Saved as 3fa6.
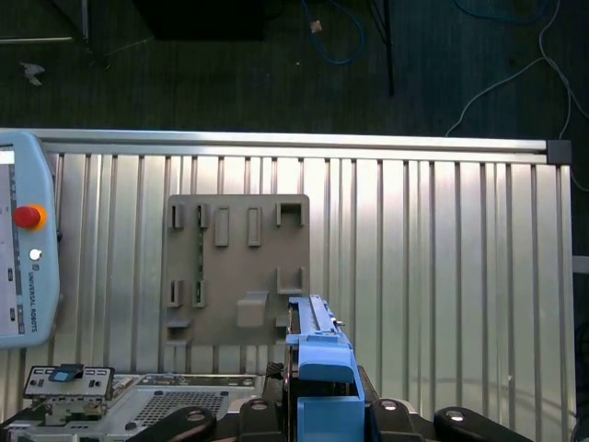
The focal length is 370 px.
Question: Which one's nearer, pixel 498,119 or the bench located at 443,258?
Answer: bench located at 443,258

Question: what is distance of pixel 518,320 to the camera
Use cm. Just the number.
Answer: 54.3

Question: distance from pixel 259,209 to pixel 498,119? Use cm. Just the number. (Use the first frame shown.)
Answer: 126.6

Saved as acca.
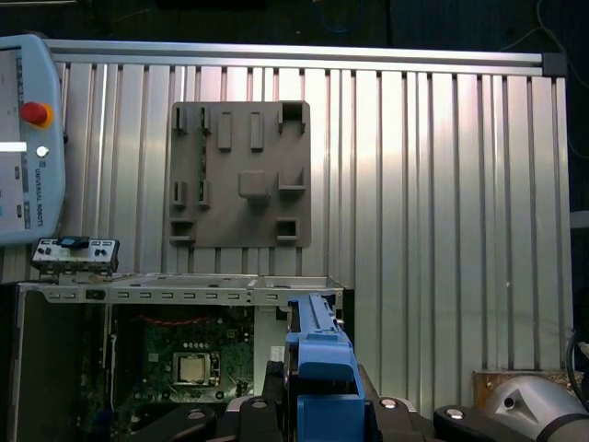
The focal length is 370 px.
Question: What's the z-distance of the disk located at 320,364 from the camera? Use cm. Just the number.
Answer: 11.4

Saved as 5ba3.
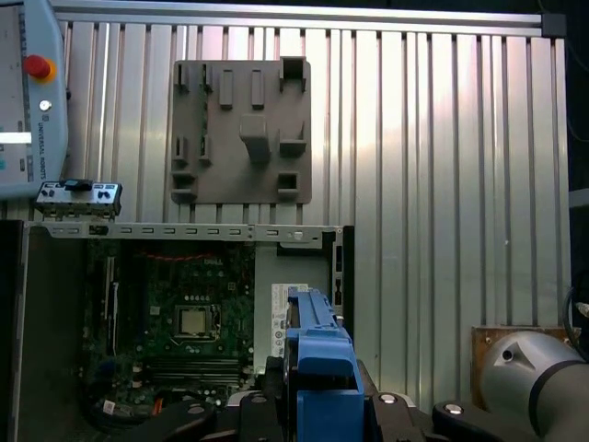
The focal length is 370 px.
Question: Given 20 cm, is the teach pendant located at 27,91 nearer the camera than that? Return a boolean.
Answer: False

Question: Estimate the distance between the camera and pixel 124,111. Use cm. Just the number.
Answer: 54.5

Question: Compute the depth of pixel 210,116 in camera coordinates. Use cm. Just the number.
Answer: 53.6

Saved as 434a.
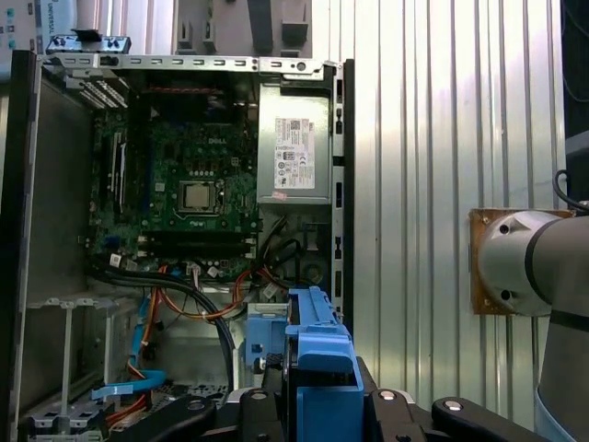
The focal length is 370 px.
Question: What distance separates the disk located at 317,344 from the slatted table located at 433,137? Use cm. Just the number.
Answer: 51.6

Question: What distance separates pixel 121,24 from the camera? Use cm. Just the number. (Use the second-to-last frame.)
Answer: 55.4

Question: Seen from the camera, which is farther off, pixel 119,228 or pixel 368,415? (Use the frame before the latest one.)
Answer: pixel 119,228

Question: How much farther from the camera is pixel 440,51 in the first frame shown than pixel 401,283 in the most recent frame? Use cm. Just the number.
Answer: 86.1

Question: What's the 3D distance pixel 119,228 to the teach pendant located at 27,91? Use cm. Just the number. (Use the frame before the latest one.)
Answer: 30.8

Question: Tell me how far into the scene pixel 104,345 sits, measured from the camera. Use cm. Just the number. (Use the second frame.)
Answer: 50.1

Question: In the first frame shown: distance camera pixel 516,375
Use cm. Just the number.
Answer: 53.8

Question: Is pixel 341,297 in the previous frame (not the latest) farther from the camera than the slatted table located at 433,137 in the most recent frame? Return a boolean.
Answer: False

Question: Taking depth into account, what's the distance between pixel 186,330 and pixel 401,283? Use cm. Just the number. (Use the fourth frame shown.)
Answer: 32.2

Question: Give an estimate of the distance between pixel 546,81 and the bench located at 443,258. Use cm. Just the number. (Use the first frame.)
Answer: 129.9

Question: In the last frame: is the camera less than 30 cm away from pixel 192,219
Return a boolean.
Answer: False

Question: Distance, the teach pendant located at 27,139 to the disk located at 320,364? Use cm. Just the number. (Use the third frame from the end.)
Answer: 56.3

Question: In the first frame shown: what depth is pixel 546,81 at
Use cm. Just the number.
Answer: 140.5

